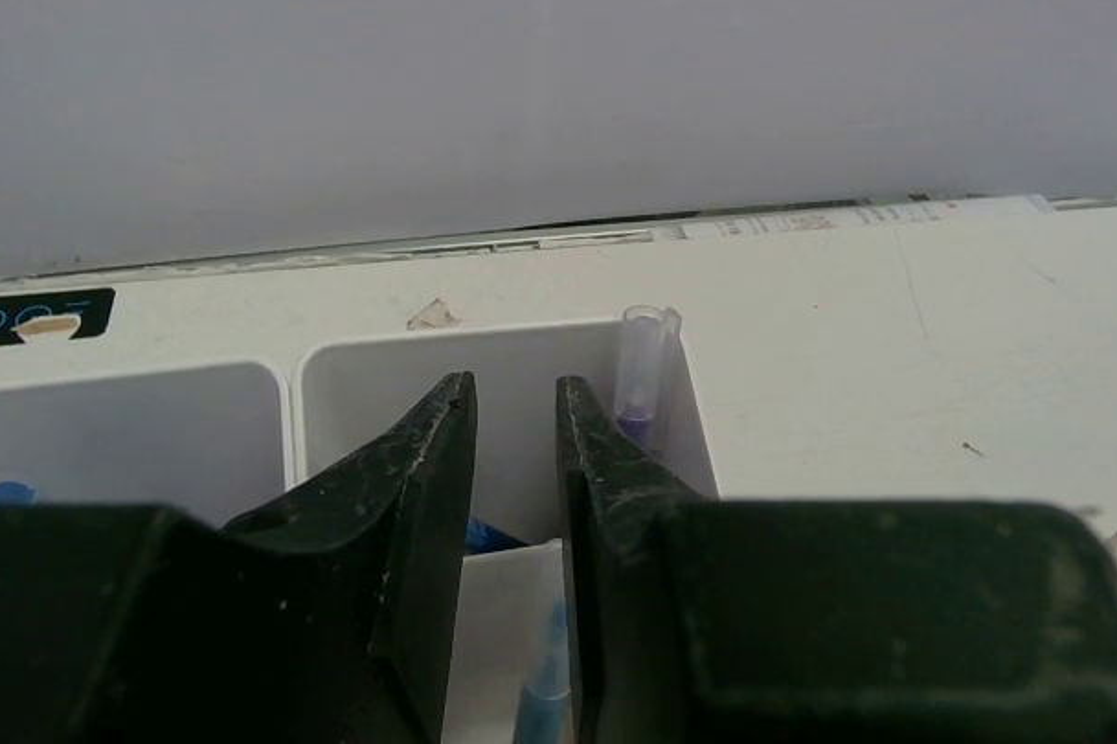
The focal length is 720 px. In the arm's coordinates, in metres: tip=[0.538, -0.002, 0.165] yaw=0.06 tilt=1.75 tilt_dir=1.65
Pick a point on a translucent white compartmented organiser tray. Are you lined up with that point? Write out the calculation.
Translucent white compartmented organiser tray: at (191, 439)
Going straight down, the gripper lands at: (484, 683)
Gap right in the image ≈ -0.074 m
Gap up in the image ≈ 0.005 m
Image right, in the arm's axes = (cos(yaw), sin(yaw)) = (cos(0.06), sin(0.06)) = (0.998, 0.060)
Image up, in the arm's axes = (-sin(yaw), cos(yaw)) = (-0.060, 0.998)
Move = gap right × image right + gap up × image up = -0.074 × (0.998, 0.060) + 0.005 × (-0.060, 0.998) = (-0.074, 0.001) m
New position = tip + move = (0.538, -0.002) + (-0.074, 0.001) = (0.464, -0.001) m
Length of the move = √((-0.074)² + 0.001²) = 0.074 m
Lined up (within 0.02 m)? 0.074 ≥ 0.02, so no
